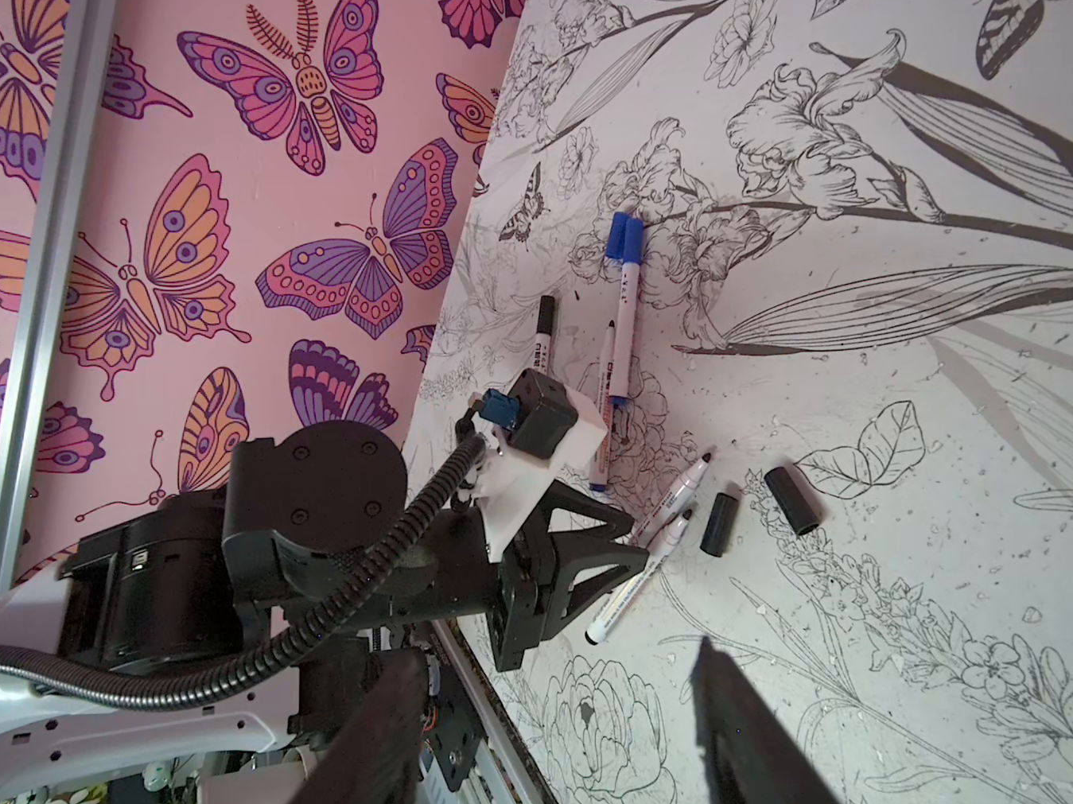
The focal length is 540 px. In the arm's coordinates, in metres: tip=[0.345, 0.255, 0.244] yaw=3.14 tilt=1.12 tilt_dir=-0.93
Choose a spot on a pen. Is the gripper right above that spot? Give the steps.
Pen: at (674, 533)
Where the gripper would land: (963, 618)
Error right in the picture ≈ -0.148 m
Error up in the picture ≈ 0.043 m
Picture right, in the arm's axes = (cos(yaw), sin(yaw)) = (cos(3.14), sin(3.14)) = (-1.000, 0.002)
Picture up, in the arm's axes = (-sin(yaw), cos(yaw)) = (-0.002, -1.000)
Move = error right × picture right + error up × picture up = -0.148 × (-1.000, 0.002) + 0.043 × (-0.002, -1.000) = (0.148, -0.043) m
Goal = tip + move = (0.345, 0.255) + (0.148, -0.043) = (0.493, 0.212) m
Distance to move = √(0.148² + (-0.043)²) = 0.154 m
Lined up (within 0.02 m)? 0.154 ≥ 0.02, so no
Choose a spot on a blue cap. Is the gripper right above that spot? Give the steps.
Blue cap: at (620, 218)
Where the gripper would land: (963, 618)
Error right in the picture ≈ -0.165 m
Error up in the picture ≈ 0.273 m
Picture right, in the arm's axes = (cos(yaw), sin(yaw)) = (cos(3.14), sin(3.14)) = (-1.000, 0.002)
Picture up, in the arm's axes = (-sin(yaw), cos(yaw)) = (-0.002, -1.000)
Move = error right × picture right + error up × picture up = -0.165 × (-1.000, 0.002) + 0.273 × (-0.002, -1.000) = (0.164, -0.273) m
Goal = tip + move = (0.345, 0.255) + (0.164, -0.273) = (0.509, -0.018) m
Distance to move = √(0.164² + (-0.273)²) = 0.318 m
Lined up (within 0.02 m)? 0.318 ≥ 0.02, so no
